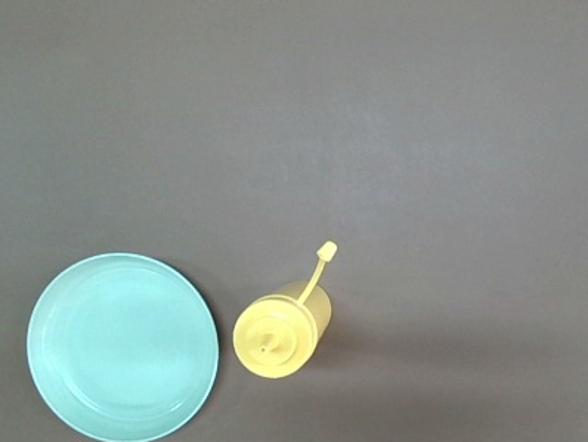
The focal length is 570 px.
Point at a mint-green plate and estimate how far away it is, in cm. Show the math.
Pixel: (123, 348)
Edge pixels: (27, 348), (217, 348)
Size in pixels = 217 - 27 = 190 px
Physical size ≈ 19.5 cm
Depth = focal length × physical size / size in pixels = 570 × 19.5 / 190 = 58.5 cm
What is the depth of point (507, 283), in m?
0.597
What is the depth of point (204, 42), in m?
0.585
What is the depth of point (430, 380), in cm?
60.6
